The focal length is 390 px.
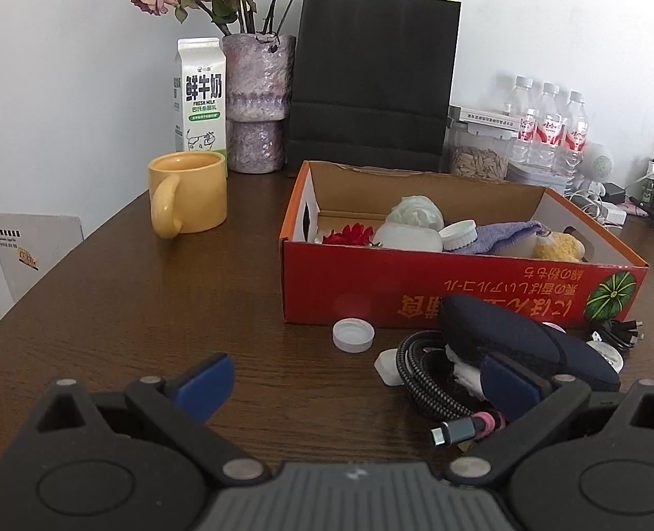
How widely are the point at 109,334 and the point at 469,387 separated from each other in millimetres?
257

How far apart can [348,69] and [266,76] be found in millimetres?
130

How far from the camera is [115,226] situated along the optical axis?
435 millimetres

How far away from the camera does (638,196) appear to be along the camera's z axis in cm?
67.2

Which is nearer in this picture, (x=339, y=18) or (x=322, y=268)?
(x=322, y=268)

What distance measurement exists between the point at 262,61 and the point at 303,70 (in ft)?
0.220

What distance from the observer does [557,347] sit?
8.00 inches

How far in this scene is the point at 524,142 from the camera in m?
0.630

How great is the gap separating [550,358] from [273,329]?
194mm

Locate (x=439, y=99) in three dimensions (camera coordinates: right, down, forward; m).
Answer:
(0.173, -0.261, 0.551)

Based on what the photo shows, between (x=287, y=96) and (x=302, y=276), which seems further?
(x=287, y=96)

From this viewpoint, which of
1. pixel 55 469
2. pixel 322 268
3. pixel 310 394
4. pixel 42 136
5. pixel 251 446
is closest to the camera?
pixel 55 469

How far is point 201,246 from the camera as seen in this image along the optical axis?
0.401 m

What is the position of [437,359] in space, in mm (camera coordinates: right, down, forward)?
(64, 55, 216)

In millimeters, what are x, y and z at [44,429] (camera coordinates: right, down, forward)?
(-67, 38, 67)

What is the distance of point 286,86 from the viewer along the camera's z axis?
57.9 cm

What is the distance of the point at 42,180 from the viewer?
777mm

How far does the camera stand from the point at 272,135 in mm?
621

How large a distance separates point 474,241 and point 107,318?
1.114 ft

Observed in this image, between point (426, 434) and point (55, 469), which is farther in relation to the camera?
point (426, 434)

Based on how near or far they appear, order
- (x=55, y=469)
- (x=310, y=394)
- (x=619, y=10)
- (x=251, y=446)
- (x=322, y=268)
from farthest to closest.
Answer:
(x=619, y=10)
(x=322, y=268)
(x=310, y=394)
(x=251, y=446)
(x=55, y=469)

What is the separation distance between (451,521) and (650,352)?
36.1 centimetres

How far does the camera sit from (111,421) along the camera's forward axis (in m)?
0.083
